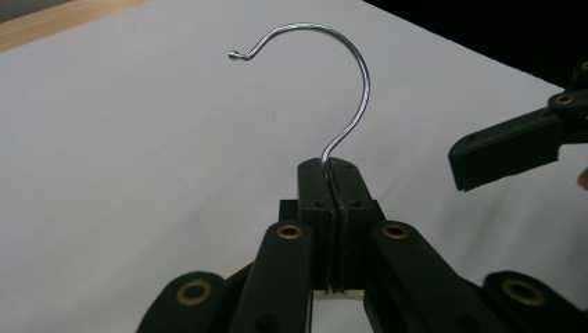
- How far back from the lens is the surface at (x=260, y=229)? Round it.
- 7 inches
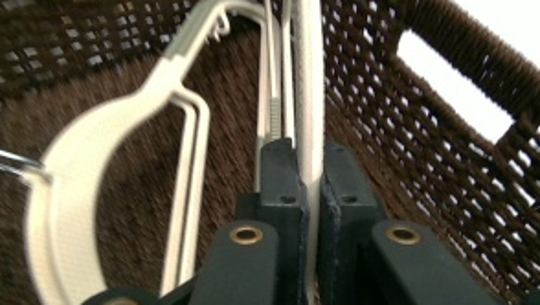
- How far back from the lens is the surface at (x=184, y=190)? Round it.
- 10 inches
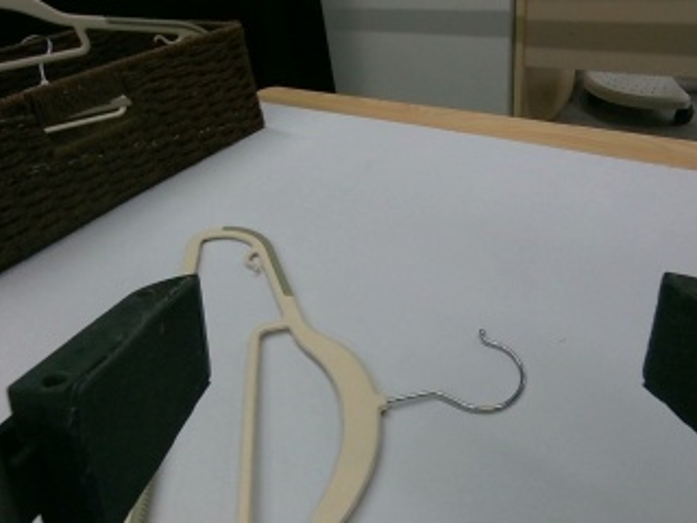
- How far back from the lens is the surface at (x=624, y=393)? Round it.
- 9 inches
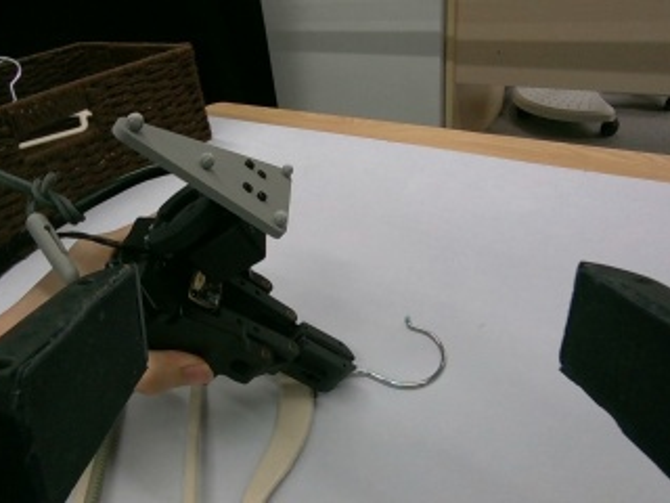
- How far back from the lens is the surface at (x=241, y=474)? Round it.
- 9 inches
